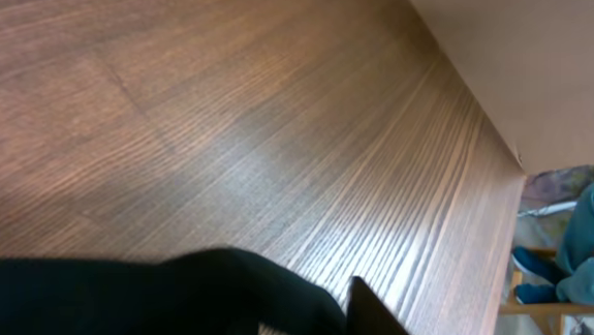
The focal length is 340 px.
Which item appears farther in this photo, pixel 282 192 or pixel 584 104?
pixel 584 104

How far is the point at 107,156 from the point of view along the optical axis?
230 mm

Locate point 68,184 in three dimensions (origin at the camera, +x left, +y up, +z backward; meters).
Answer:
(0.143, -0.011, -0.213)

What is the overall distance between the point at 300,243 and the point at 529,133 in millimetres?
501

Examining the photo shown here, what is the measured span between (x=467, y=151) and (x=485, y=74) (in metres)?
0.15

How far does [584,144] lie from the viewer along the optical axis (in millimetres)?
530

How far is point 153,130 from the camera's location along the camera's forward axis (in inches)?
9.90

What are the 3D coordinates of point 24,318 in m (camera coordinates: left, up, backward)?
(0.135, -0.075, -0.168)

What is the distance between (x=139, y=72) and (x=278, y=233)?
0.544ft

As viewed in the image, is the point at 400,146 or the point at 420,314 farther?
the point at 400,146

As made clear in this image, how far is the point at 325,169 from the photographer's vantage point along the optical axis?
33.3 cm

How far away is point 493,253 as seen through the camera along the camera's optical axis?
0.46 metres

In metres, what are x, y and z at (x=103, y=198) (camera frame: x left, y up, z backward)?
(0.126, -0.020, -0.221)

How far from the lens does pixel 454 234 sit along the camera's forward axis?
0.42m

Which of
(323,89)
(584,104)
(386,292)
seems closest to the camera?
(386,292)

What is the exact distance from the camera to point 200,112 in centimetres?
27.7

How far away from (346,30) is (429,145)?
0.19 meters

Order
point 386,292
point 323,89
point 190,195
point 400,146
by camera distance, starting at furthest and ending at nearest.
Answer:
1. point 400,146
2. point 323,89
3. point 386,292
4. point 190,195

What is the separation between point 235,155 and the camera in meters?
0.28

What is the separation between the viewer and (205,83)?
0.29 metres

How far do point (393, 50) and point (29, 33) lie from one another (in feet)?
1.32

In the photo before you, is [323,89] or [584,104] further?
[584,104]

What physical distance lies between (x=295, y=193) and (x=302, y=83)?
12.1 cm
